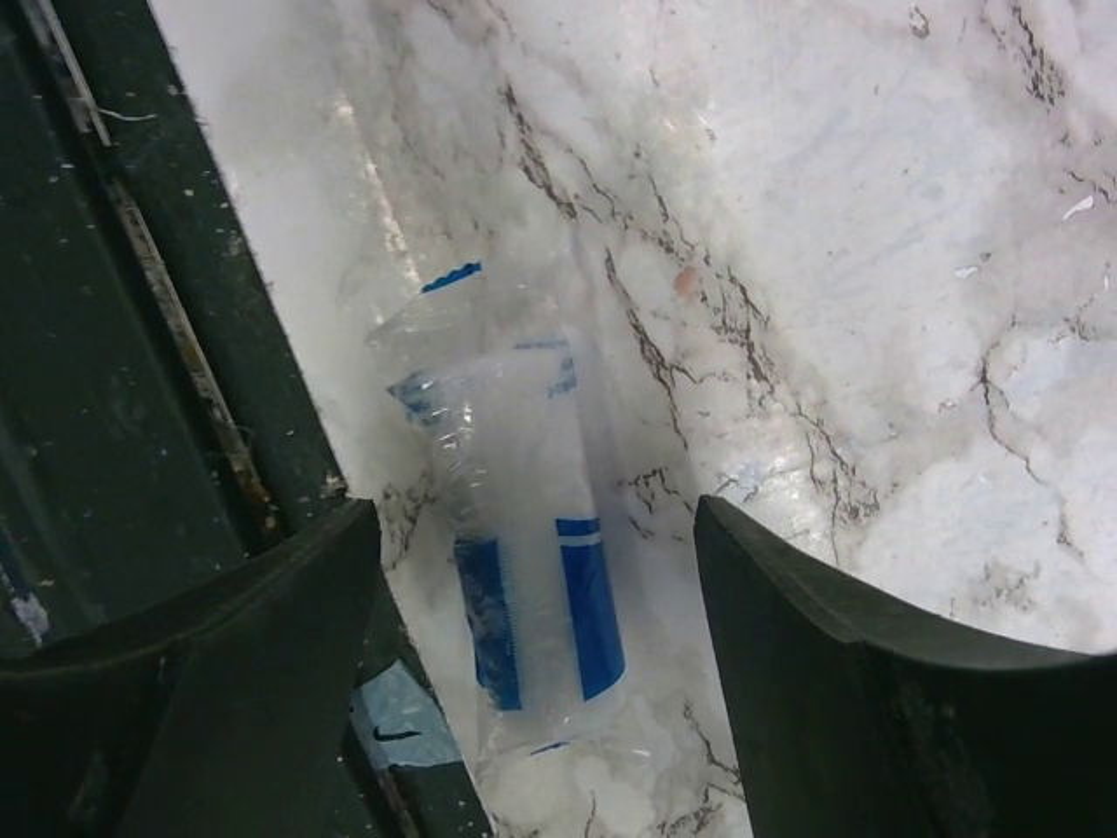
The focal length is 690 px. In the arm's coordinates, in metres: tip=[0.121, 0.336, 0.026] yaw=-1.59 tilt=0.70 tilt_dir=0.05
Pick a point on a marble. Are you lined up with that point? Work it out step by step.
Marble: pixel (840, 208)
Where the gripper would land, going straight down: (535, 513)
Error right in the picture ≈ 0.066 m
Error up in the picture ≈ 0.064 m
Picture right, in the arm's axes = (cos(yaw), sin(yaw)) = (cos(-1.59), sin(-1.59)) = (-0.019, -1.000)
Picture up, in the arm's axes = (-sin(yaw), cos(yaw)) = (1.000, -0.019)
Move = error right × picture right + error up × picture up = 0.066 × (-0.019, -1.000) + 0.064 × (1.000, -0.019) = (0.063, -0.067) m
Goal = tip + move = (0.121, 0.336) + (0.063, -0.067) = (0.184, 0.269) m
Length of the move = √(0.063² + (-0.067)²) = 0.092 m
Lined up (within 0.02 m)? 0.092 ≥ 0.02, so no
